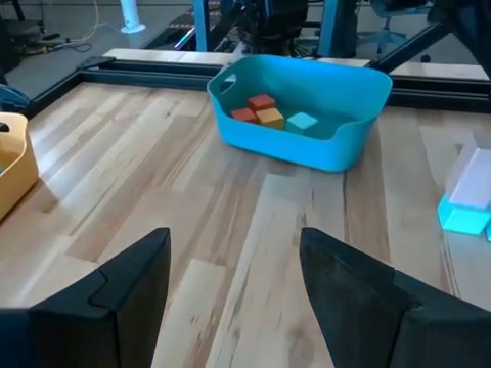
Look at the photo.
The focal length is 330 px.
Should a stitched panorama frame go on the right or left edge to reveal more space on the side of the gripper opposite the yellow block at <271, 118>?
left

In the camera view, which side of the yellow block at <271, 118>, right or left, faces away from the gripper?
right

